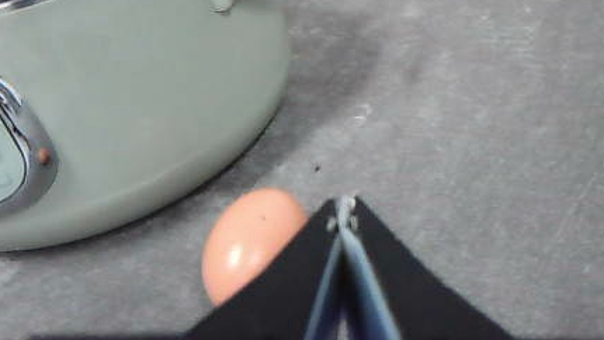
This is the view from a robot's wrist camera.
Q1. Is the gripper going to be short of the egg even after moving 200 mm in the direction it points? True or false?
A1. false

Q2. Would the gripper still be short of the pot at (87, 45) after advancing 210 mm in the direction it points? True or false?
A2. false

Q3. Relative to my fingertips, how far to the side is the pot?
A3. 106 mm to the left

